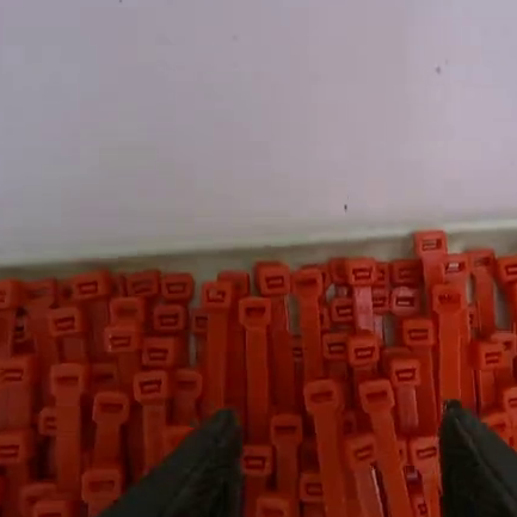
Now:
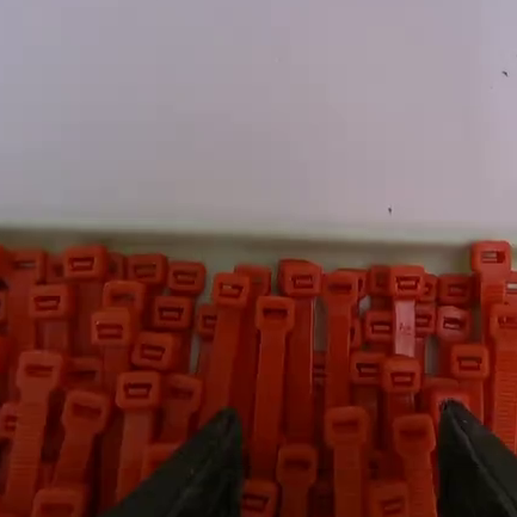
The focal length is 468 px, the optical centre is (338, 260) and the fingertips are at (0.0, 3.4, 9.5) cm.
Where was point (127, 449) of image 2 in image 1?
[148, 433]
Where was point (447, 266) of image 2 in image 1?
[396, 253]
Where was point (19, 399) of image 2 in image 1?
[55, 404]
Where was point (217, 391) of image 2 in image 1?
[215, 380]
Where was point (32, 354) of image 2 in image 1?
[60, 367]
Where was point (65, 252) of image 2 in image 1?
[72, 279]
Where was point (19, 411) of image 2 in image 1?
[56, 413]
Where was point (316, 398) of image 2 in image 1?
[296, 375]
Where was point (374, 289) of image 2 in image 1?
[336, 279]
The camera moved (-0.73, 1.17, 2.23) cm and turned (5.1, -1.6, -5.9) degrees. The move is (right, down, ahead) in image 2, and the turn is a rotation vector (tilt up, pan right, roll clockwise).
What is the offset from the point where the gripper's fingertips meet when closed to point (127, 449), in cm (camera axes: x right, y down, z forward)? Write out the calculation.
In image 1: (148, 433)
Lens distortion: small
With the camera's turn undone = (148, 433) rotated by (-5.1, 1.6, 5.9) degrees = (137, 459)
Shift in x = 137 - 127 = 10 px
Pixels from centre = 137 - 338 = -201 px
Depth = (focal length * move right - pixels from centre * move ahead) / shift = (468 * (-0.73) - (-201) * 2.23) / 10 = (-341.64 - (-448.23)) / 10 = 106.59 / 10 = 10.7 cm
Right of the camera = (x - centre x) * depth / focal length = (127 - 338) * 10.7 / 468 = -4.8 cm
Down from the camera = (y - centre y) * depth / focal length = (449 - 260) * 10.7 / 468 = 4.3 cm
From the fingertips = (right, down, depth) - fingertips = (-4.8, 4.3, 10.7) - (0.0, 3.4, 9.5) = (-4.8, 0.9, 1.2) cm
Between the fingers? maybe
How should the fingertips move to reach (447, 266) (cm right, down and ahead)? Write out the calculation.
In image 1: (396, 253)
Lens distortion: small
With the camera's turn undone = (396, 253) rotated by (-5.1, 1.6, 5.9) degrees = (408, 301)
Shift in x = 408 - 447 = -39 px
Pixels from centre = 408 - 338 = 70 px
Depth = (focal length * move right - pixels from centre * move ahead) / shift = (468 * (-0.73) - 70 * 2.23) / (-39) = (-341.64 - 156.1) / (-39) = -497.74 / (-39) = 12.8 cm
Right of the camera = (x - centre x) * depth / focal length = (447 - 338) * 12.8 / 468 = 3.0 cm
Down from the camera = (y - centre y) * depth / focal length = (266 - 260) * 12.8 / 468 = 0.2 cm
From the fingertips = (right, down, depth) - fingertips = (3.0, 0.2, 12.8) - (0.0, 3.4, 9.5) = (3.0, -3.2, 3.3) cm
Between the fingers? no
